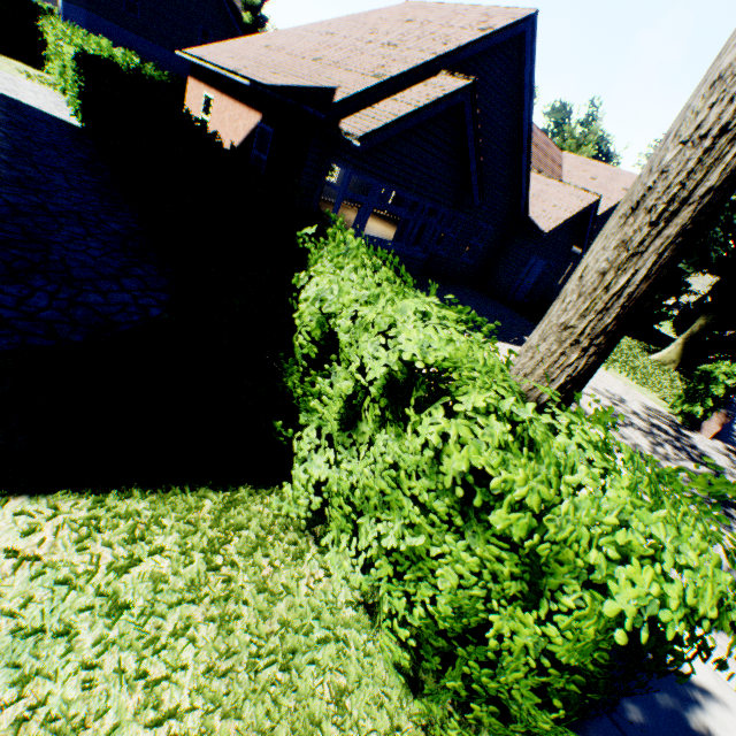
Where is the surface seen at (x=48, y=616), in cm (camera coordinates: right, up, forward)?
(-197, -154, 227)

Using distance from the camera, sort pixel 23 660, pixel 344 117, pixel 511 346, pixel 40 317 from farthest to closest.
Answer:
pixel 511 346 > pixel 344 117 > pixel 40 317 > pixel 23 660

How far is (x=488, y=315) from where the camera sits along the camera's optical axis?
44.1ft

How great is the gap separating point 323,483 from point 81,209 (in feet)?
24.6

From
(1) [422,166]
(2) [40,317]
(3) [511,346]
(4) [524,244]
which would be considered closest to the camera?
(2) [40,317]

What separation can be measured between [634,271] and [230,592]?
3.64 meters

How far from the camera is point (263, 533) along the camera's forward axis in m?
3.20

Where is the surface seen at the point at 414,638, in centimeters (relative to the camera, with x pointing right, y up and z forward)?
(38, -222, 302)

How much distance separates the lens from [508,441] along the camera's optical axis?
211cm

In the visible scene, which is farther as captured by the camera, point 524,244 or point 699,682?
point 524,244

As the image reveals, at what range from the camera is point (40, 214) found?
6.42 metres

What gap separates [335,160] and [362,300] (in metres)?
7.99

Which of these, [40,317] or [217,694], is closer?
[217,694]

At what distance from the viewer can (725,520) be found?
2275mm

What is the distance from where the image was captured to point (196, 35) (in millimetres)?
29359

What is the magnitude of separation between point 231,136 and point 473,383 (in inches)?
541

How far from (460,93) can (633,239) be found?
27.5ft

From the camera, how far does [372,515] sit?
2777 mm

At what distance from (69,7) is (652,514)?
50672 mm

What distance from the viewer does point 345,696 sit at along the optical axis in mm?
2453

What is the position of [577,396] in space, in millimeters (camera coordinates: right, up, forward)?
(1441, -193, 2527)

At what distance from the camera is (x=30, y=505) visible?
8.95 feet

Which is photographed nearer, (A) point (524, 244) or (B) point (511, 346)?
(B) point (511, 346)
